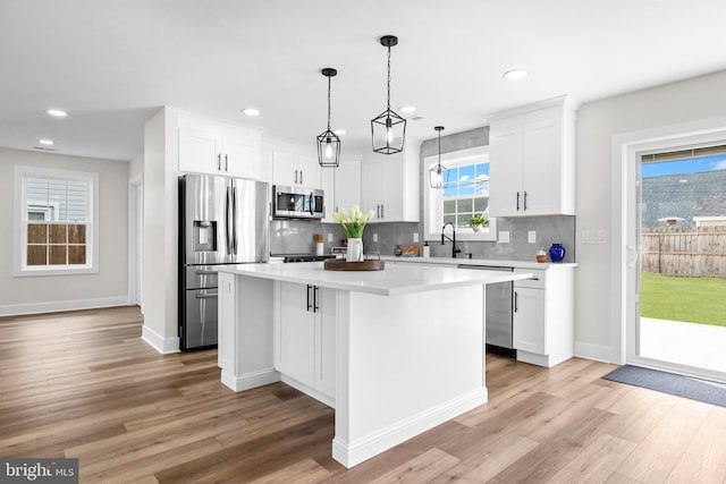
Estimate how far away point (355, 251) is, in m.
2.865
